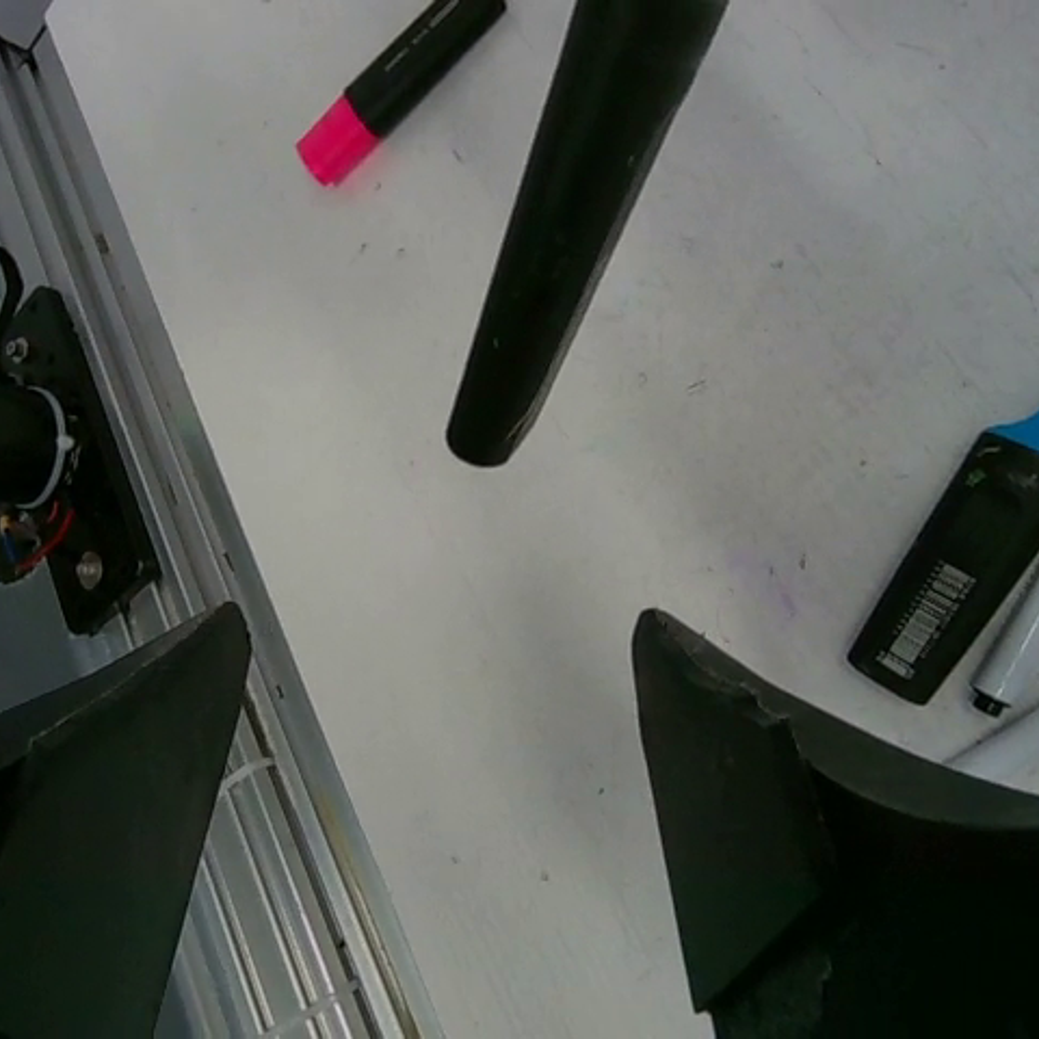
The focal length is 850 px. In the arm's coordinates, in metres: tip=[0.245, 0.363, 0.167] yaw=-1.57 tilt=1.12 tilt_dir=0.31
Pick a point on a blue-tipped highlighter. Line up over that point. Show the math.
Blue-tipped highlighter: pixel (1020, 481)
Spot straight below the gripper: (696, 639)
Error right in the image ≈ 0.092 m
Error up in the image ≈ 0.040 m
Image right, in the arm's axes = (cos(yaw), sin(yaw)) = (cos(-1.57), sin(-1.57)) = (0.001, -1.000)
Image up, in the arm's axes = (-sin(yaw), cos(yaw)) = (1.000, 0.001)
Move = error right × image right + error up × image up = 0.092 × (0.001, -1.000) + 0.040 × (1.000, 0.001) = (0.040, -0.092) m
Goal = tip + move = (0.245, 0.363) + (0.040, -0.092) = (0.285, 0.271) m
Distance to move = √(0.040² + (-0.092)²) = 0.100 m
Lined up before moving (within 0.02 m)? 0.100 ≥ 0.02, so no
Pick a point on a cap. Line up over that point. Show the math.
Cap: pixel (336, 141)
Spot straight below the gripper: (696, 639)
Error right in the image ≈ -0.141 m
Error up in the image ≈ 0.209 m
Image right, in the arm's axes = (cos(yaw), sin(yaw)) = (cos(-1.57), sin(-1.57)) = (0.001, -1.000)
Image up, in the arm's axes = (-sin(yaw), cos(yaw)) = (1.000, 0.001)
Move = error right × image right + error up × image up = -0.141 × (0.001, -1.000) + 0.209 × (1.000, 0.001) = (0.209, 0.141) m
Goal = tip + move = (0.245, 0.363) + (0.209, 0.141) = (0.454, 0.504) m
Distance to move = √(0.209² + 0.141²) = 0.252 m
Lined up before moving (within 0.02 m)? 0.252 ≥ 0.02, so no
